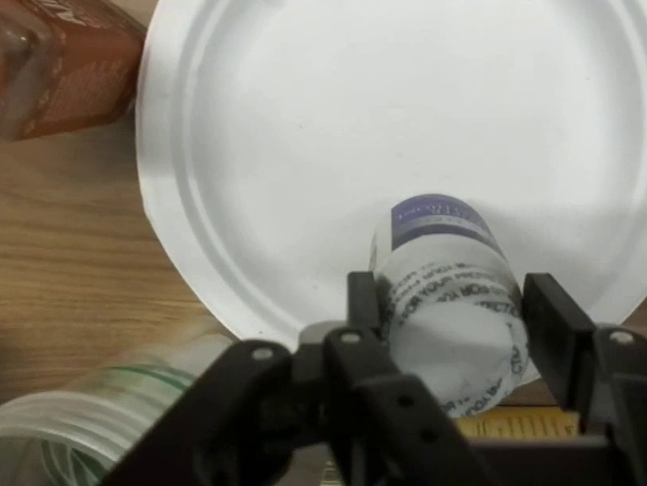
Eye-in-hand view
(1) Estimate how far from the lens pixel column 267, row 392 is.
Solution: 10.9 cm
(2) Estimate how far from the lens pixel column 392, row 165 is.
Solution: 24.3 cm
(3) Estimate how far from the lens pixel column 443, row 356 is.
Solution: 15.1 cm
(4) Estimate how far from the lens pixel column 402, row 122 is.
Solution: 23.7 cm
(5) Estimate how far from the lens pixel column 1, row 100 is.
Solution: 17.4 cm
(6) Estimate how far from the lens pixel column 471, row 66 is.
Solution: 22.5 cm
